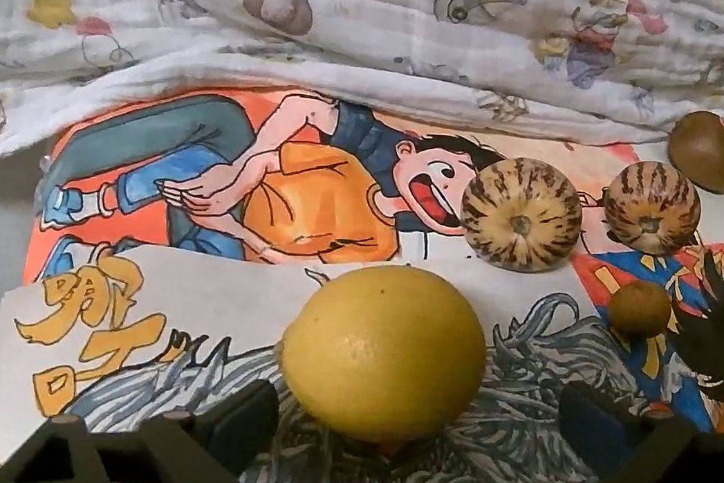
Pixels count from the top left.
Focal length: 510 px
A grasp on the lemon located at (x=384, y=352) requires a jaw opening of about 58 mm.
